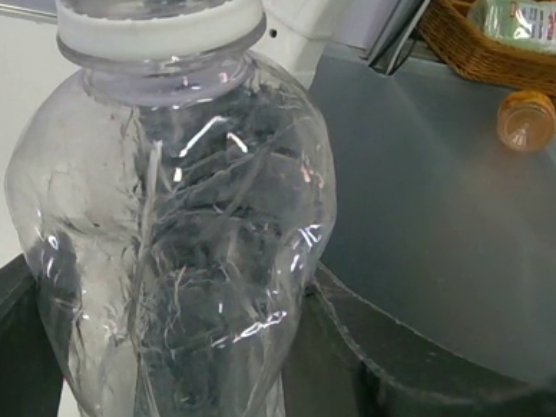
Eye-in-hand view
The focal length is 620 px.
Any idea how far the spot at pixel (85, 40) is from the spot at pixel (125, 128), in centimetres? Format: JSON

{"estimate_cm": 1.4}

Give me the direct distance from the spot at pixel (463, 244) to the spot at pixel (542, 219). Answer in centimetres. Format: JSON

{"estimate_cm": 13.6}

Compute the depth of the spot at pixel (85, 40) in camera coordinates. Answer in centimetres. Format: JSON

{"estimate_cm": 8.6}

What's the straight distance from the spot at pixel (366, 106) over to the spot at pixel (211, 89), in centimetres? Format: JSON

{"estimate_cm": 70.5}

Give me the difference in range between the spot at pixel (430, 139) and the spot at pixel (211, 89), the first being farther. Answer in centimetres. Format: JSON

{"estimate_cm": 68.7}

